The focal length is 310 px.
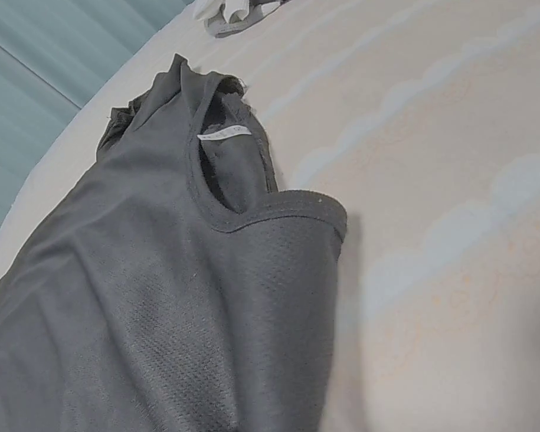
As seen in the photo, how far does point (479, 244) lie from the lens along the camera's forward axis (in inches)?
3.46

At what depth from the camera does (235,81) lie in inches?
9.96

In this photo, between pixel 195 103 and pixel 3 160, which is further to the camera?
pixel 3 160

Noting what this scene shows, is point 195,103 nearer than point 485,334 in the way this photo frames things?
No

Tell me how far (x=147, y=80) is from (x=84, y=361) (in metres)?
0.524

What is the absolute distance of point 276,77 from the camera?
0.237 metres

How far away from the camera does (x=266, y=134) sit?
19.8cm

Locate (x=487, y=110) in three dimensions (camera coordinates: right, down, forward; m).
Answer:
(0.091, -0.047, 0.114)

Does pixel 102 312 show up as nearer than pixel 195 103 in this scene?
Yes

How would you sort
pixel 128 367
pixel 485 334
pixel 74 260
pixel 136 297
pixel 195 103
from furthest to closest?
1. pixel 195 103
2. pixel 74 260
3. pixel 136 297
4. pixel 128 367
5. pixel 485 334

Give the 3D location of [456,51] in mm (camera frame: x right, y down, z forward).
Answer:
(99, -91, 146)

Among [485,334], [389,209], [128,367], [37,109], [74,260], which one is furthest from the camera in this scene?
[37,109]

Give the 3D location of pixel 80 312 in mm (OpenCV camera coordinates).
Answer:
(-148, 71, 204)

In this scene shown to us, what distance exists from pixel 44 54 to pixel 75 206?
1568 millimetres

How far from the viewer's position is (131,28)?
1.352m

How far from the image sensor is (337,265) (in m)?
0.115

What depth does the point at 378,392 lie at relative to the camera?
0.080 meters

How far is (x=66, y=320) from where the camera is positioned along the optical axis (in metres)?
0.209

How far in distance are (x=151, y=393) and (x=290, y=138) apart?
15.9 cm

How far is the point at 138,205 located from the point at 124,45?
1.567 meters

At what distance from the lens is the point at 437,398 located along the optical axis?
70 millimetres

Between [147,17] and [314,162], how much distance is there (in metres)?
1.641

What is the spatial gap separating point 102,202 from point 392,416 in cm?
30.8
